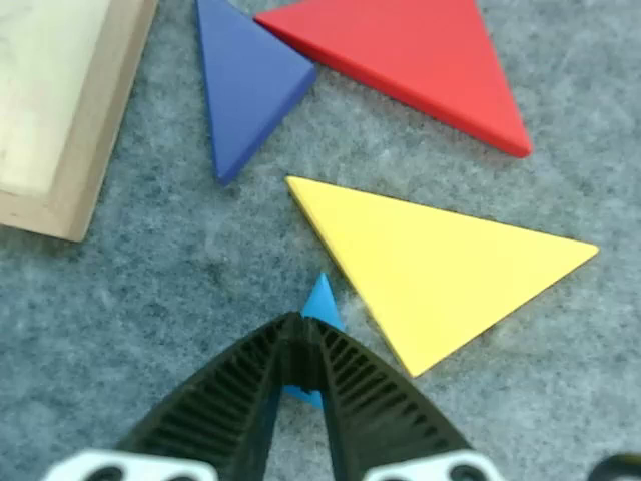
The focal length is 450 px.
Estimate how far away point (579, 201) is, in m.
0.144
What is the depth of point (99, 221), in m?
0.138
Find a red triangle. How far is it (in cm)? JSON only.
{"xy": [424, 52], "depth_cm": 14.1}
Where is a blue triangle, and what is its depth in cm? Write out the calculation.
Pixel: (256, 77)
Opposite edges: (206, 93), (312, 81)
Size in pixels = √((312 − 206)² + (93 − 81)²) = 107 px
Actual size ≈ 3.2 cm
Depth = focal length × actual size / size in pixels = 450 × 3.2 / 107 = 13.5 cm
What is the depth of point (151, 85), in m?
0.144
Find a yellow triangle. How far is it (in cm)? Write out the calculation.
Pixel: (437, 275)
Opposite edges: (407, 368), (443, 210)
Size in pixels = √((443 − 407)² + (368 − 210)²) = 162 px
Actual size ≈ 4.7 cm
Depth = focal length × actual size / size in pixels = 450 × 4.7 / 162 = 13.1 cm
